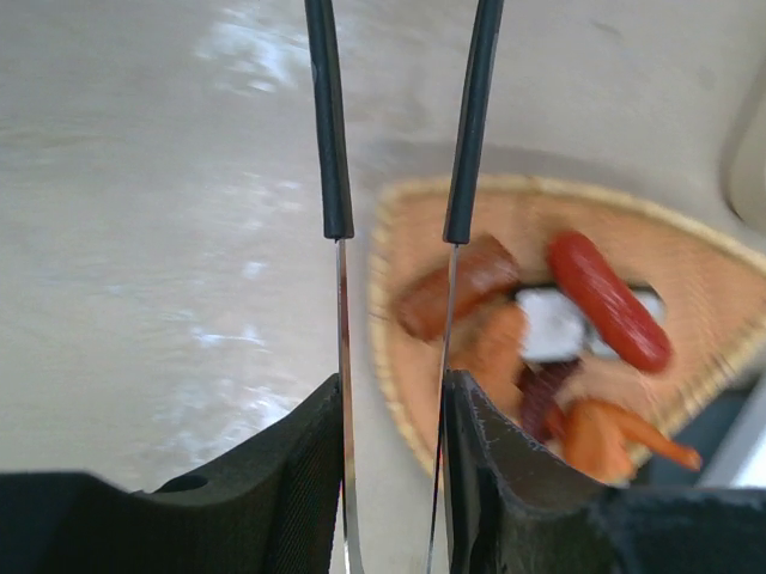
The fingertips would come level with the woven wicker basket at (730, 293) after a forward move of eleven centimetres.
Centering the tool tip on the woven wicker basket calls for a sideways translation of eighteen centimetres to the right.
